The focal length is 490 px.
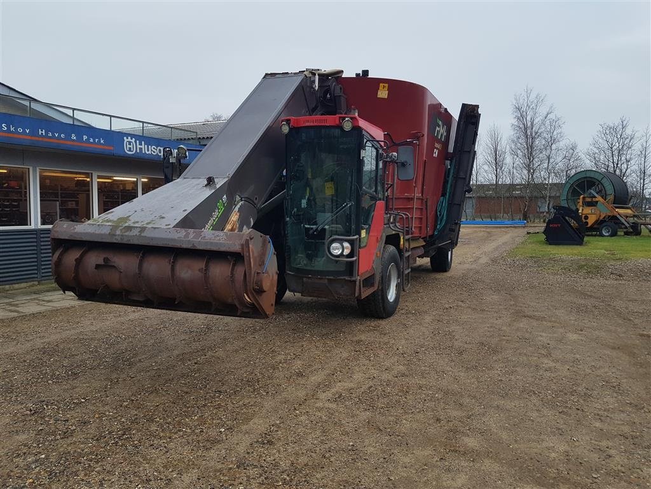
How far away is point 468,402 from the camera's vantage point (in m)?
4.45

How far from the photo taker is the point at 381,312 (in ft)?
24.0

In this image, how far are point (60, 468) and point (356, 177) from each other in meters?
4.25

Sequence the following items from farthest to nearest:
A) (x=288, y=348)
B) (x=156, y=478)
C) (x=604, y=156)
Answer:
(x=604, y=156)
(x=288, y=348)
(x=156, y=478)

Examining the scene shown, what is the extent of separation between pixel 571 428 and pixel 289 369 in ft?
8.92

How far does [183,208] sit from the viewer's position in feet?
15.5

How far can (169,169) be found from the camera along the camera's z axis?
677cm

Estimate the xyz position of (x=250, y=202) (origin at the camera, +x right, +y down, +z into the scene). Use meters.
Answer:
(-0.88, -0.49, 5.77)

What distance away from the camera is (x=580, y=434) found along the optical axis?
384 centimetres

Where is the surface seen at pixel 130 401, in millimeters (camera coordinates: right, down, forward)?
(-1749, 1406, 4398)

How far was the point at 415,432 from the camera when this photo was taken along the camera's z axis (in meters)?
3.87

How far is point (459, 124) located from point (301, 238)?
5.34m

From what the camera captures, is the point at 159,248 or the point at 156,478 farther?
the point at 159,248

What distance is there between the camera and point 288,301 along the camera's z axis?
870 centimetres

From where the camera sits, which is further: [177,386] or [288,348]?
[288,348]

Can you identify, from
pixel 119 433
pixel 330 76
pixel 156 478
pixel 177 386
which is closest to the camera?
pixel 156 478

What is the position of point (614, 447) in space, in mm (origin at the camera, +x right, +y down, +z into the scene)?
(2144, 1502, 3637)

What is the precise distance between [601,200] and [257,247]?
24368 mm

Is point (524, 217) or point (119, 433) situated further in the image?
point (524, 217)

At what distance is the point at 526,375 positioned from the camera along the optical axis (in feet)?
16.8

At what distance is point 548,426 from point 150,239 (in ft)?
12.1

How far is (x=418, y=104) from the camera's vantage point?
8.09 m

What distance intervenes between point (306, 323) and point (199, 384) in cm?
260
